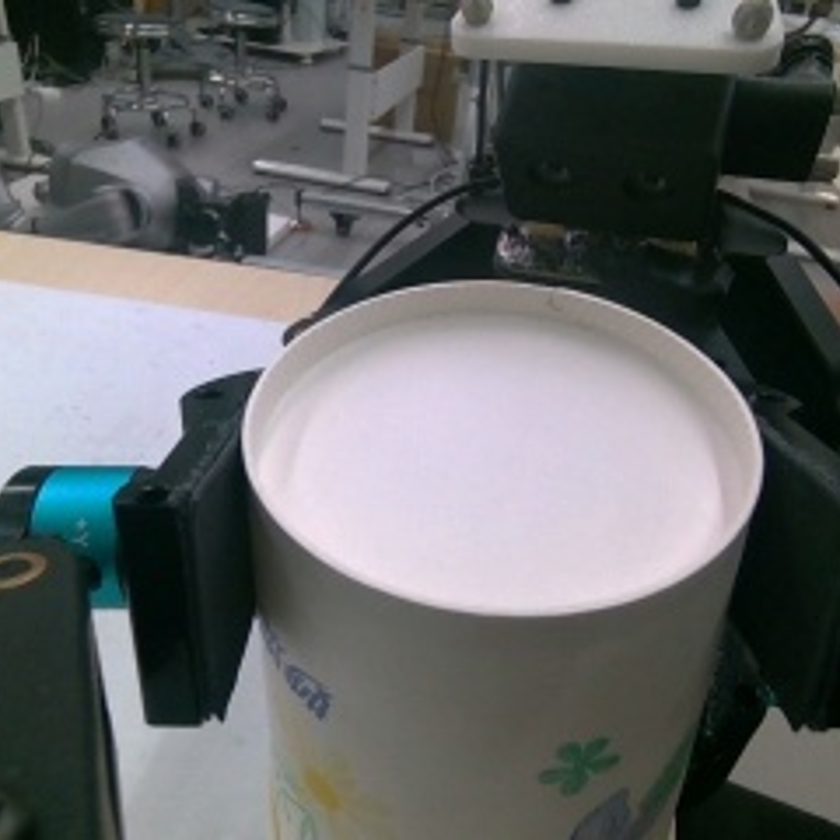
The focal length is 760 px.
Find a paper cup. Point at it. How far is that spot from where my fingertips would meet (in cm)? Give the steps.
Where the fingertips would meet: pixel (477, 469), depth: about 11.4 cm
Paper cup: pixel (502, 453), depth: about 8.9 cm
Forward = object depth - fingertip depth = 8.9 - 11.4 = -2.5 cm
Right of the fingertips: about 0.1 cm
Down from the fingertips: about -0.4 cm
Straight-line distance = sqrt(forward^2 + right^2 + down^2) = sqrt((-2.5)^2 + 0.1^2 + (-0.4)^2) = 2.5 cm
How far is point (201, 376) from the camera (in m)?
0.408
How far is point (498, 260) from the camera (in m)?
0.165
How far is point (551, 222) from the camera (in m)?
0.158
